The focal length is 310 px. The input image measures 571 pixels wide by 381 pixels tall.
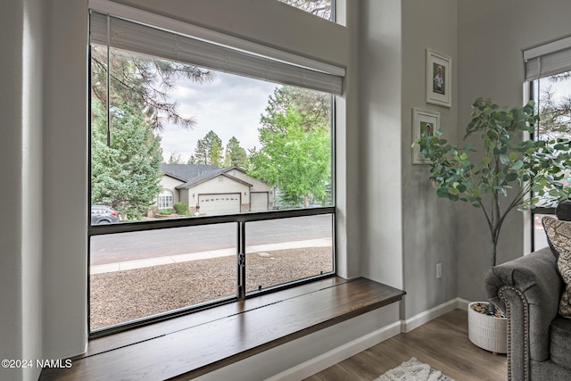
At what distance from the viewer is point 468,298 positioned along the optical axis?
8.73 feet

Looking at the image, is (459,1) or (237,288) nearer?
(237,288)

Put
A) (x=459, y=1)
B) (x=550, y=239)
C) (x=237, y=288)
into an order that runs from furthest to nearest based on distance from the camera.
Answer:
(x=459, y=1) → (x=237, y=288) → (x=550, y=239)

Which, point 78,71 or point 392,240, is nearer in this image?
point 78,71

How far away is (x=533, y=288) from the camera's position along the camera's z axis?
1443mm

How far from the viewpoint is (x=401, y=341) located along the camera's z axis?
7.27ft

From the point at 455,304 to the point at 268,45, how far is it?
2.60m

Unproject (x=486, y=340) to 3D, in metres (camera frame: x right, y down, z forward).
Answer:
(1.32, 0.98, 2.05)

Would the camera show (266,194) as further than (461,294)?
No

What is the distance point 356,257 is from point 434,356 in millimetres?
877

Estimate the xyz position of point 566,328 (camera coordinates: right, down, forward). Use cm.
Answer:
(127, 63, 142)

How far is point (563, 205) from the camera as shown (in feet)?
5.89

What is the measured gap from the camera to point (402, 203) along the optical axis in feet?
7.58

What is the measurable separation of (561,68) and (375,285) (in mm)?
2012

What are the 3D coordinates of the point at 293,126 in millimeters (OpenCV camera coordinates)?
(59, -496, 2412)

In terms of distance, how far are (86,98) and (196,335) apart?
1.33 metres

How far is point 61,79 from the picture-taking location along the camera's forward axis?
4.80ft

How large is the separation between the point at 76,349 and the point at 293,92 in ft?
6.77

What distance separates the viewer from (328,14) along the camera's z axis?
8.50 ft

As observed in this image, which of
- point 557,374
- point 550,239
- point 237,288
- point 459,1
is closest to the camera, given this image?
point 557,374

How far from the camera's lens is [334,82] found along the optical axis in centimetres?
248

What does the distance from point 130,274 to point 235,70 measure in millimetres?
1399

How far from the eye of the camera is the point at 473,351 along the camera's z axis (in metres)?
2.07
